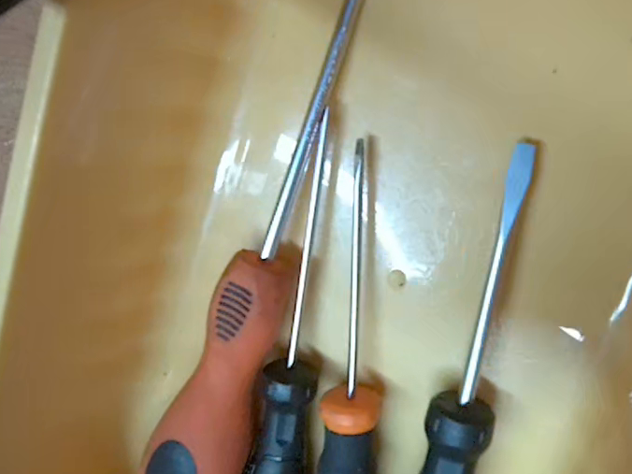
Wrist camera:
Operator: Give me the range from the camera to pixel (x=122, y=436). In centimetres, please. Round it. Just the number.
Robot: 21
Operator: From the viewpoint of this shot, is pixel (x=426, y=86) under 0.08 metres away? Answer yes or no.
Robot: no
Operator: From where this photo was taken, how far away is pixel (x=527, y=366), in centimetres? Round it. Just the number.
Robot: 18
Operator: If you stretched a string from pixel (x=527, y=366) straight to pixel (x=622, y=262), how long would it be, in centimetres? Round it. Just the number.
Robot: 4
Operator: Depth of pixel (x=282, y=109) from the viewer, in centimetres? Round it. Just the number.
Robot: 19
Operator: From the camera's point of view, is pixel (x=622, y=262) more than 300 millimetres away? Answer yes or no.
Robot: no
